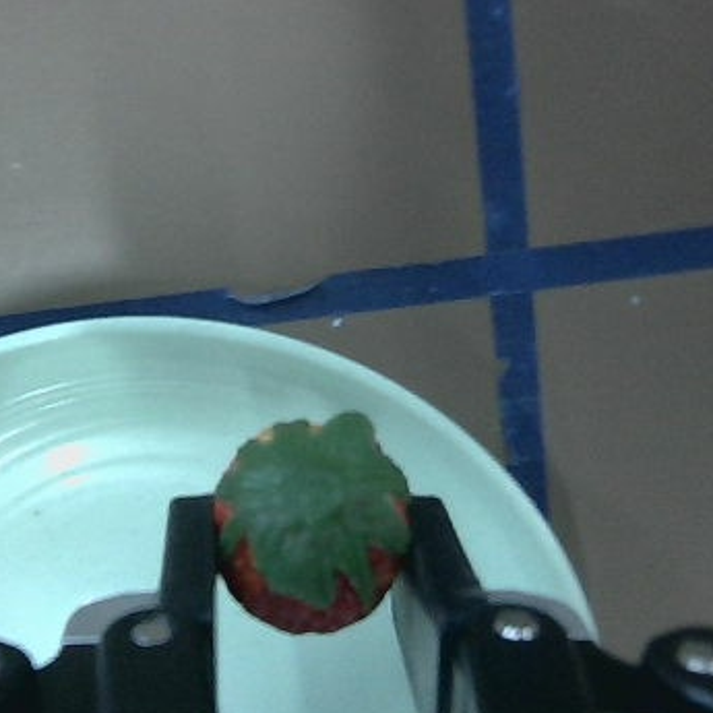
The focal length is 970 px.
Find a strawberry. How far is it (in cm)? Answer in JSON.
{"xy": [308, 497], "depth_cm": 13.8}
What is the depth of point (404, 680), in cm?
23.0
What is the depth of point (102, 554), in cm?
22.3
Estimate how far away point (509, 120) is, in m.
0.21
